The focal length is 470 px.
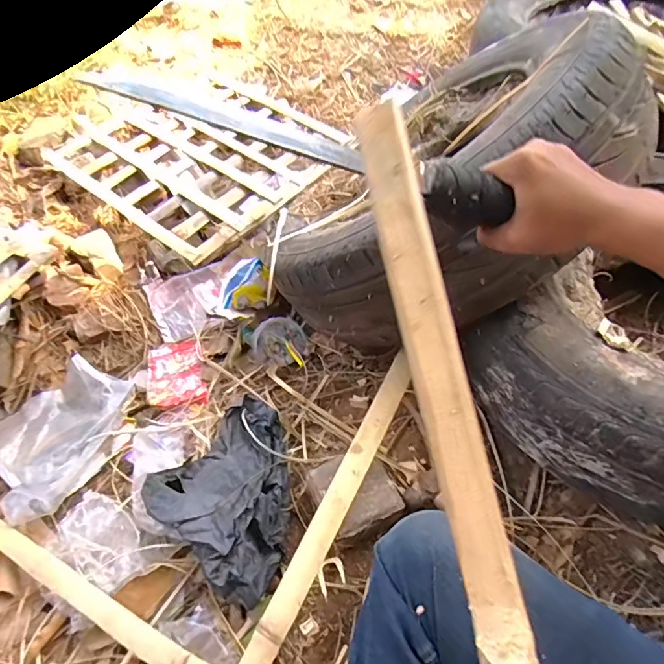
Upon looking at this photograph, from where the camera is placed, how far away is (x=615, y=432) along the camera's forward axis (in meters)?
0.486

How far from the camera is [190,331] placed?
925 mm

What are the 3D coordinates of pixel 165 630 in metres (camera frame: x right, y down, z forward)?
(-0.197, 0.353, 0.550)

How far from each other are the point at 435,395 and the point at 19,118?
4.939 feet

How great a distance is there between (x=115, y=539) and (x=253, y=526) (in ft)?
0.645

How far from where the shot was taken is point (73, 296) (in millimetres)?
947

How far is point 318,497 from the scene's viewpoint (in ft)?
1.978

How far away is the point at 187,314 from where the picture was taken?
94.8cm

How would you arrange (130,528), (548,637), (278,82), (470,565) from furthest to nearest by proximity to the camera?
(278,82)
(130,528)
(548,637)
(470,565)

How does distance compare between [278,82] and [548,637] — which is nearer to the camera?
[548,637]

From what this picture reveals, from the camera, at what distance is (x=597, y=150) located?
19.96 inches

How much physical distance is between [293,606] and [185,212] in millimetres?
859

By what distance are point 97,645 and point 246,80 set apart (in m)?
1.352

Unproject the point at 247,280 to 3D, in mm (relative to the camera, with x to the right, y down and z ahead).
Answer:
(-162, -99, 890)

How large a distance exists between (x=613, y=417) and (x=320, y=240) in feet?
1.327

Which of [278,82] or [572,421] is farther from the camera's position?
[278,82]

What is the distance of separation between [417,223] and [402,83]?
4.127ft

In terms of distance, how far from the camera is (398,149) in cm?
29.0

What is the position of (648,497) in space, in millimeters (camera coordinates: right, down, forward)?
(344, 180, 505)

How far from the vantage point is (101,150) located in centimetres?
120.1

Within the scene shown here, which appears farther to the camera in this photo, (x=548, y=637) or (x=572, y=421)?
(x=572, y=421)

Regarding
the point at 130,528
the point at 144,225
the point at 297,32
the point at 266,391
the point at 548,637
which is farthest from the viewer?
the point at 297,32

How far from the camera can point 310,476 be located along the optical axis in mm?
617
